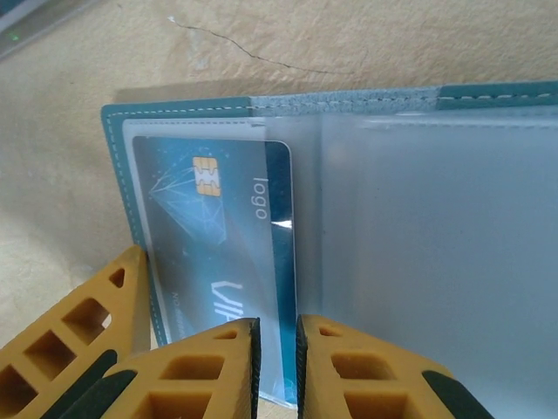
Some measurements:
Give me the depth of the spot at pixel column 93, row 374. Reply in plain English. In camera coordinates, the spot at pixel column 93, row 374 has a depth of 8.9 cm.
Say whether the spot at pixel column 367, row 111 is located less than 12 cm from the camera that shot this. yes
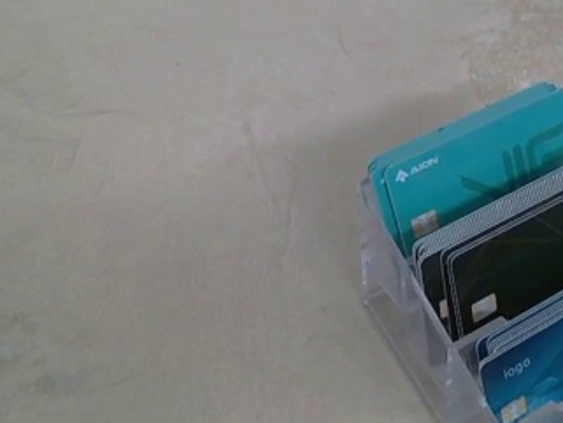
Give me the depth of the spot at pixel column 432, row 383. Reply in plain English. In camera coordinates, the spot at pixel column 432, row 383 has a depth of 25.8 cm.
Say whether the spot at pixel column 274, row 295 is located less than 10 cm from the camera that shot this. no
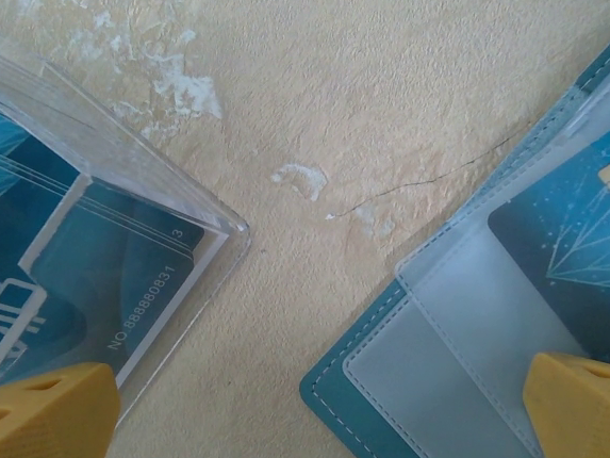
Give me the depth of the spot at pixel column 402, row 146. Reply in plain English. In camera coordinates, the spot at pixel column 402, row 146 has a depth of 10.8 cm.
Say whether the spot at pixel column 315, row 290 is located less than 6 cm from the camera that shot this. no
